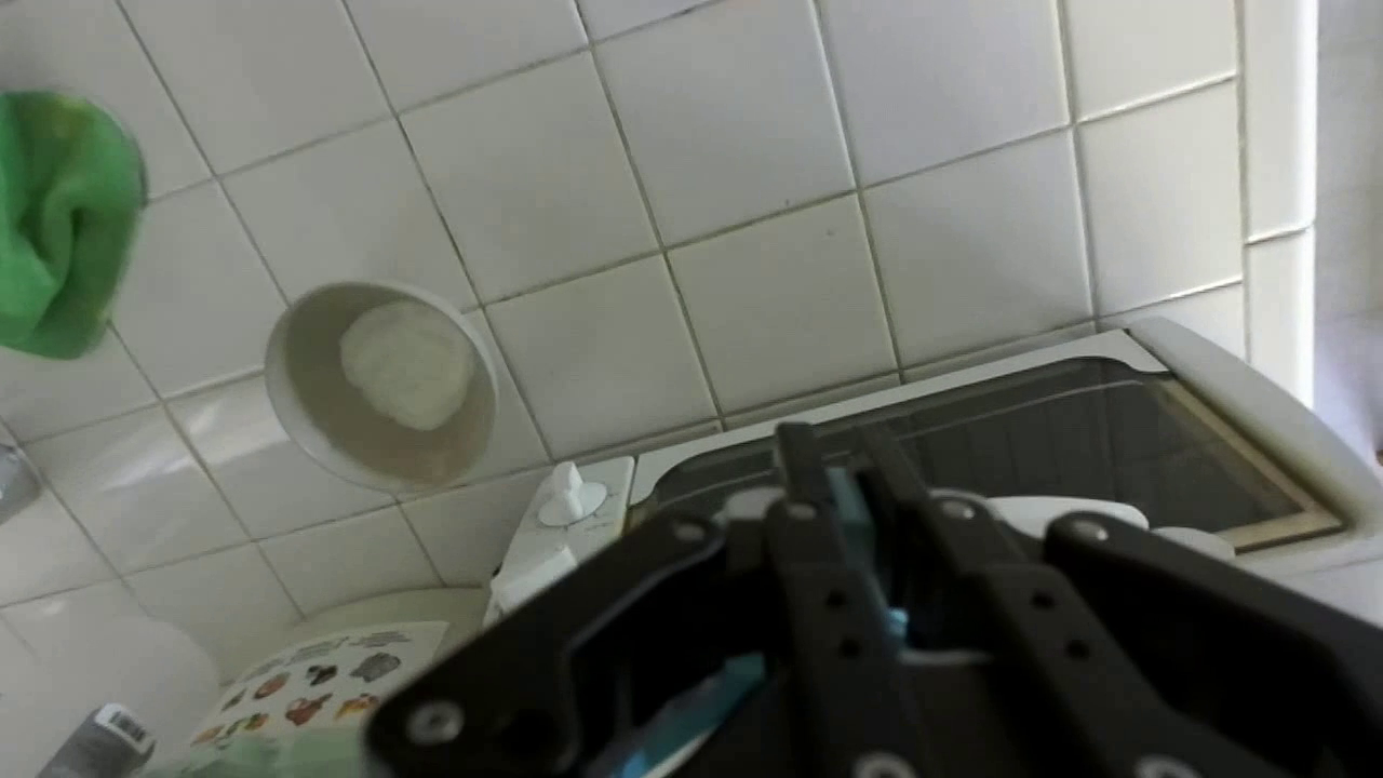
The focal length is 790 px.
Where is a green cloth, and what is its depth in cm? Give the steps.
Location: (69, 155)
Opposite edges: (72, 97), (72, 358)
Size in pixels = 358 - 97 = 261 px
Physical size ≈ 15.3 cm
Depth = focal length · physical size / size in pixels = 790 · 15.3 / 261 = 46.3 cm
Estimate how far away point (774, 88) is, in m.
0.405
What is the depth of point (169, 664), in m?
0.580
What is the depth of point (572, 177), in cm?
42.9
